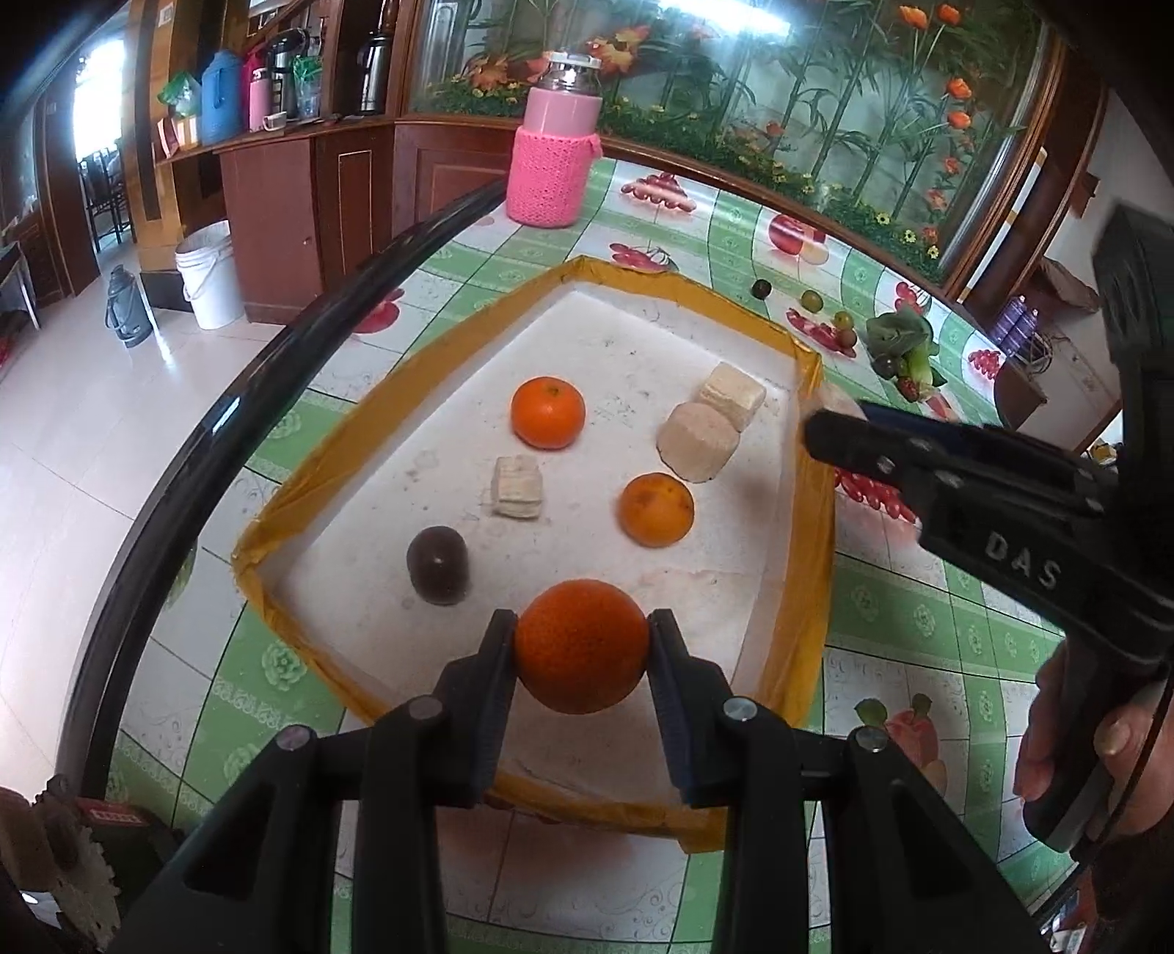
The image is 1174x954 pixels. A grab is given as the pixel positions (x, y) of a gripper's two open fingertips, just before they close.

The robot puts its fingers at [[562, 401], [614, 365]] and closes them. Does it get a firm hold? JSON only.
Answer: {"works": false, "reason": "misses"}

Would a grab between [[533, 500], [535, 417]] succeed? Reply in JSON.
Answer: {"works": false, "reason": "finger_hits_object"}

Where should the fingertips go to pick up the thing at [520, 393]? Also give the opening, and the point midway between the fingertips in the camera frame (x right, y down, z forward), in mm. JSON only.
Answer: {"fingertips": [[463, 411], [625, 439]], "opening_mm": 82, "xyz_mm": [-17, -40, 218]}

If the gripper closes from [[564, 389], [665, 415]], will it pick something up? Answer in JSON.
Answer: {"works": false, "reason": "finger_hits_object"}

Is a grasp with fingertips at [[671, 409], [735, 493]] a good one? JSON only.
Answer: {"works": true}

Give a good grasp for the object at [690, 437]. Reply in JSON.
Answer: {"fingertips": [[643, 423], [738, 482]]}

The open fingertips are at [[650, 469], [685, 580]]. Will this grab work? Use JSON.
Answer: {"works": true}

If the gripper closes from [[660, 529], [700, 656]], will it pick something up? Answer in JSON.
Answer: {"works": false, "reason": "finger_hits_object"}

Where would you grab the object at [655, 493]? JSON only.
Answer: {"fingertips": [[598, 488], [701, 554]]}

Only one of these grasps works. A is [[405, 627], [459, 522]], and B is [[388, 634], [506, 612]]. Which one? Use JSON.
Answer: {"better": "A", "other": "slips"}

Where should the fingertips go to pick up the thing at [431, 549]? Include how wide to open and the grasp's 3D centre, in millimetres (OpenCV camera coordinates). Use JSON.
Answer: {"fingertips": [[382, 583], [497, 567]], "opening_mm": 45, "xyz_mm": [-53, 27, 165]}

